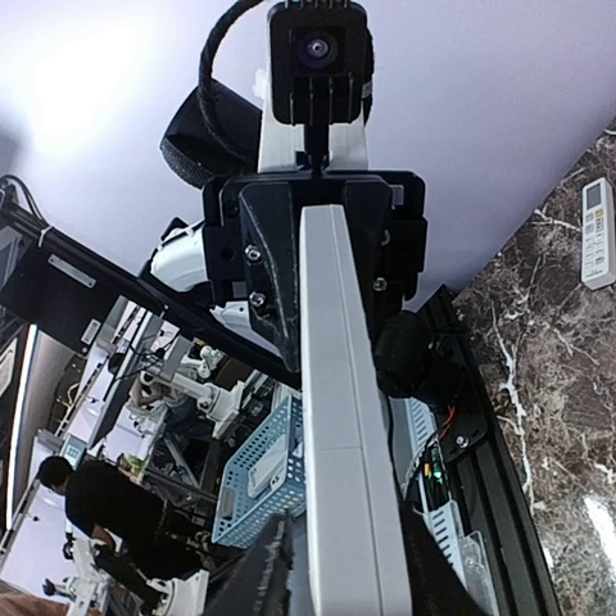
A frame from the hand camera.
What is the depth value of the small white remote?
0.405 m
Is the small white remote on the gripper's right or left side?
Right
